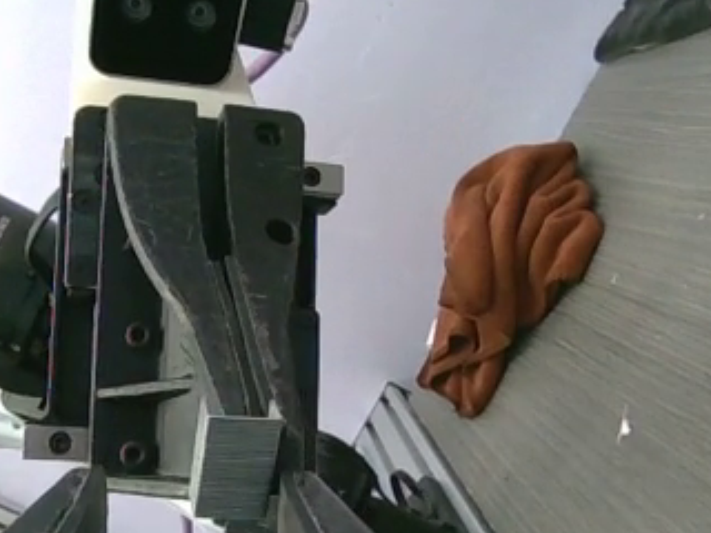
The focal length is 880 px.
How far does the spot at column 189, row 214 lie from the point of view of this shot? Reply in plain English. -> I'd estimate 204 millimeters.
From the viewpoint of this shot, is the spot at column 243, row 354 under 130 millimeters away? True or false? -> false
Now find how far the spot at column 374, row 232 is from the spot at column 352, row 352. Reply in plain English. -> I'd say 116 millimeters.
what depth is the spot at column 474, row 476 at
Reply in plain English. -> Looks like 601 millimeters.
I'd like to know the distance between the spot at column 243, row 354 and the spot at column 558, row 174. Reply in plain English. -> Somewhere around 528 millimeters.
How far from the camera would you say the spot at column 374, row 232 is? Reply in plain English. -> About 821 millimeters.
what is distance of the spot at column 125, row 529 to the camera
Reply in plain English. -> Roughly 825 millimeters from the viewpoint.
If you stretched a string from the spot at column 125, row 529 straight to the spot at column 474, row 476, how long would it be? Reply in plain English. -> 398 millimeters or so.
